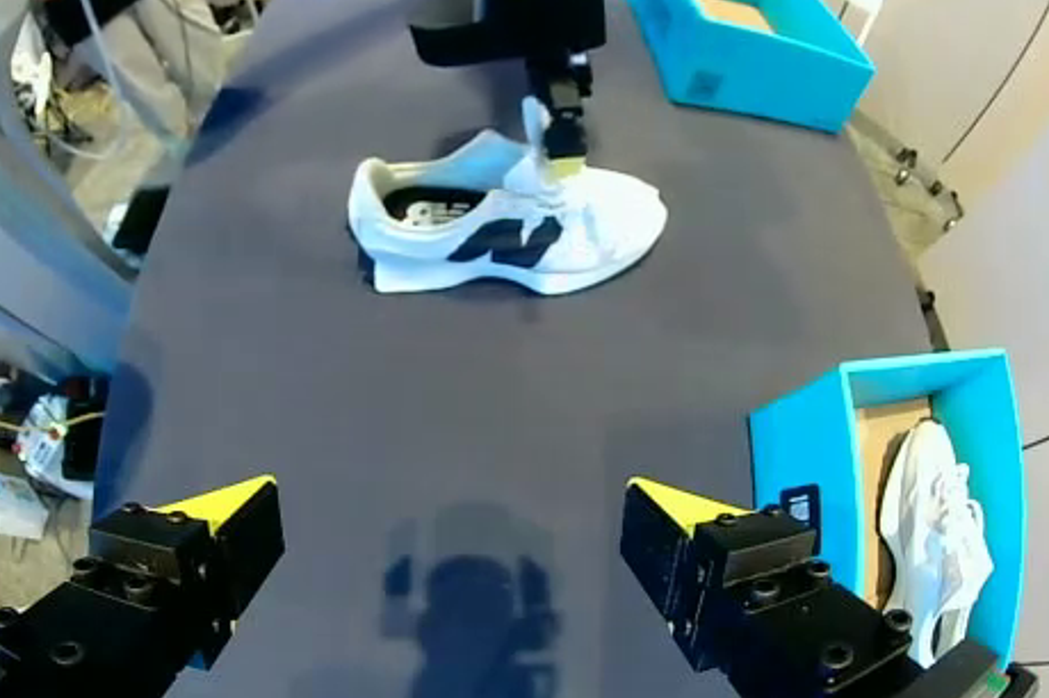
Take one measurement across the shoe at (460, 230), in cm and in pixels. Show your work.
Physical size ≈ 24.4 cm
Edge pixels: (370, 265), (612, 172)
Size in the image = sqrt((612 - 370)^2 + (265 - 172)^2) = 259 px
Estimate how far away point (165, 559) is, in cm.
6.4
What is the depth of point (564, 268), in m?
0.418
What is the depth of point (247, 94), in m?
0.592
